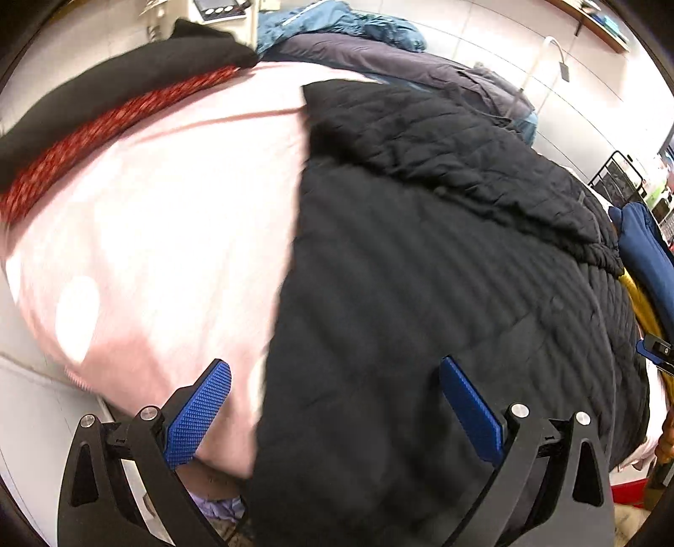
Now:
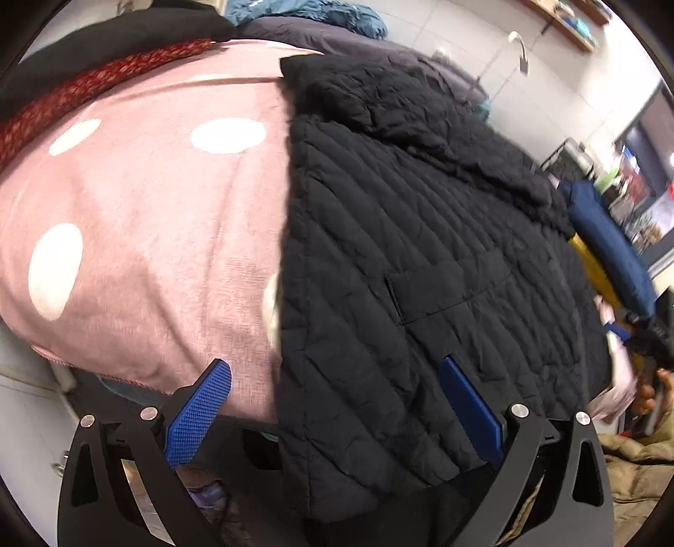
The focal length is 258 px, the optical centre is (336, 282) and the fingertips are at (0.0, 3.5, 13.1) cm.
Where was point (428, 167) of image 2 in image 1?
[459, 212]
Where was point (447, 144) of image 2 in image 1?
[482, 180]
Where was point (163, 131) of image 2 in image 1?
[176, 180]
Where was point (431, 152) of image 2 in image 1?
[464, 191]
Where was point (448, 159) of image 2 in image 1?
[483, 199]
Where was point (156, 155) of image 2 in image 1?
[167, 209]
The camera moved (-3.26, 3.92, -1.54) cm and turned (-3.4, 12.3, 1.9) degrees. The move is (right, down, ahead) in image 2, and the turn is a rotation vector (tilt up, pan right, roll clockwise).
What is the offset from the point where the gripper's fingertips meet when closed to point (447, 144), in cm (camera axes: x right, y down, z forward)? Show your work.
Match in image 1: (482, 180)
Lens distortion: large, but it mostly cancels out here
With the camera's turn undone = (482, 180) rotated by (3.4, -12.3, -1.9) degrees = (415, 168)
Disparity in x = 415 - 447 = -32 px
Pixels from centre = 415 - 336 = 79 px
Depth = (focal length * move right - pixels from centre * move ahead) / disparity = (258 * (-3.26) - 79 * (-1.54)) / (-32) = (-841.08 - (-121.66)) / (-32) = -719.42 / (-32) = 22.5 cm
Right of the camera: about 11.7 cm
Down from the camera: about -14.5 cm
From the fingertips = (right, down, depth) - fingertips = (11.7, -14.5, 22.5) - (0.0, 3.5, 13.1) = (11.7, -18.0, 9.4) cm
Would the fingertips close on that exact spot? no
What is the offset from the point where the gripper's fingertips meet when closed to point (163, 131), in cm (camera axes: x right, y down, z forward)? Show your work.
Match in image 1: (176, 180)
Lens distortion: too large to triangulate
Depth: about 16.8 cm
Right of the camera: about -16.2 cm
Down from the camera: about -14.1 cm
From the fingertips = (right, down, depth) - fingertips = (-16.2, -14.1, 16.8) - (0.0, 3.5, 13.1) = (-16.2, -17.6, 3.7) cm
Would the fingertips close on that exact spot? no
